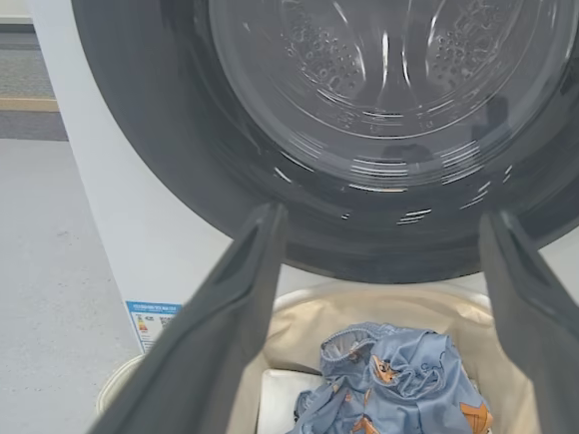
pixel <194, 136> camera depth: 46.8 cm
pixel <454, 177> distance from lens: 46.3 cm
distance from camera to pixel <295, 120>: 48.3 cm
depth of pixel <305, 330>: 55.7 cm
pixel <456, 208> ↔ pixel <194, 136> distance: 25.6 cm
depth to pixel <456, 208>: 45.9 cm
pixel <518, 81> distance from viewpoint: 40.2 cm
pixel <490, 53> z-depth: 40.0 cm
